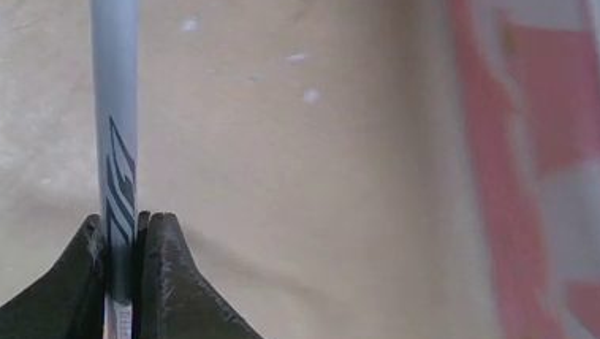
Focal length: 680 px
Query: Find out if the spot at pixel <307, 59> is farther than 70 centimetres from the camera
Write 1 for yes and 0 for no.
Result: 0
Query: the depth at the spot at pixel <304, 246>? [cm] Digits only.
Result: 35.7
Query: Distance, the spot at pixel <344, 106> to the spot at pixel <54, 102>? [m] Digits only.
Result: 0.136
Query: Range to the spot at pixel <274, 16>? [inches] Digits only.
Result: 11.3
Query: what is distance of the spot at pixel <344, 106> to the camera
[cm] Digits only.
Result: 32.7
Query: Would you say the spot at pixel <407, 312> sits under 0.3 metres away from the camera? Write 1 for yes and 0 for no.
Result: 0
